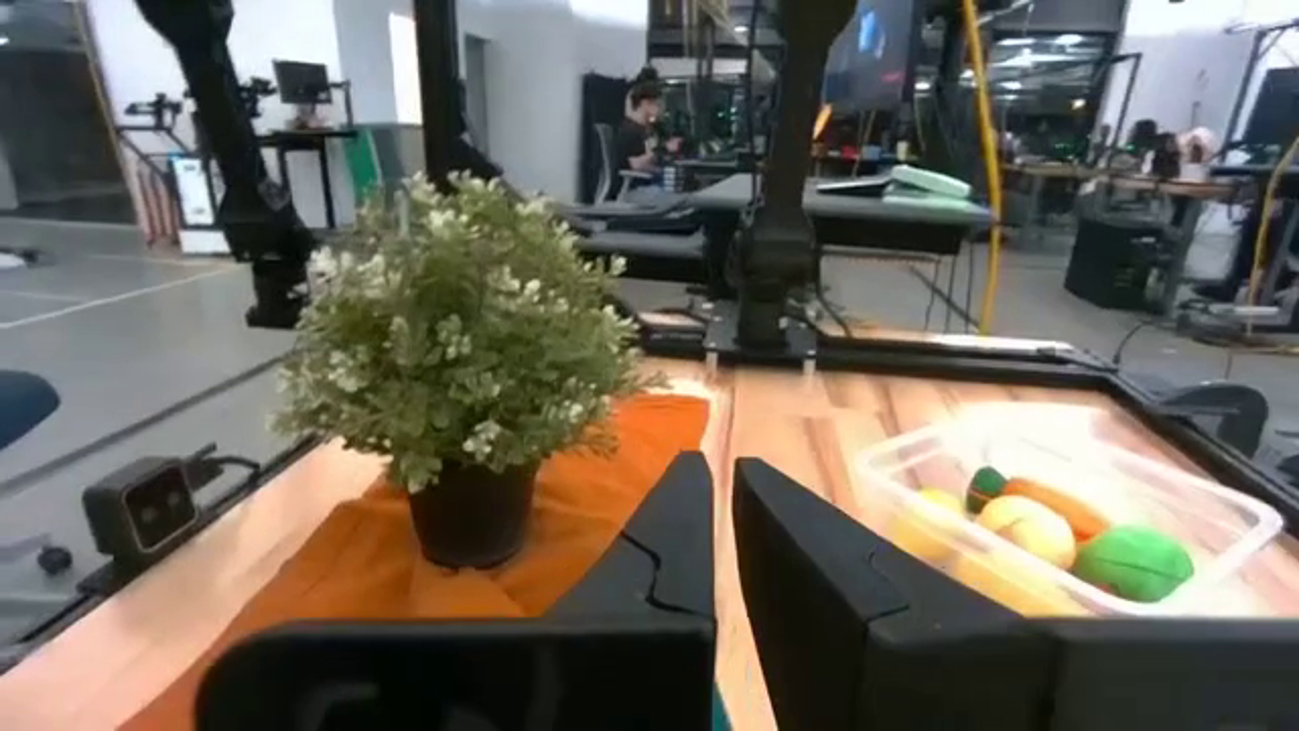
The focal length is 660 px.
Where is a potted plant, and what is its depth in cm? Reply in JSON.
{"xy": [457, 356], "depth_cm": 29.2}
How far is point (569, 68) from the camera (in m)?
5.083
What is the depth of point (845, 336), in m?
0.803
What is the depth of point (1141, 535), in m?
0.357
